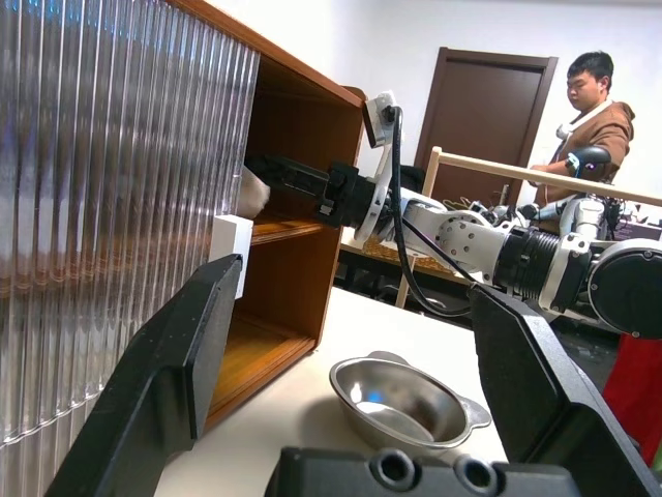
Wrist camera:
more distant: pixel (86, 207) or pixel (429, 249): Pixel (429, 249).
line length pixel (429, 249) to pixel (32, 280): 301 mm.
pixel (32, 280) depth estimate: 186 mm.
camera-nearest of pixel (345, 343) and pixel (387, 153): Pixel (387, 153).
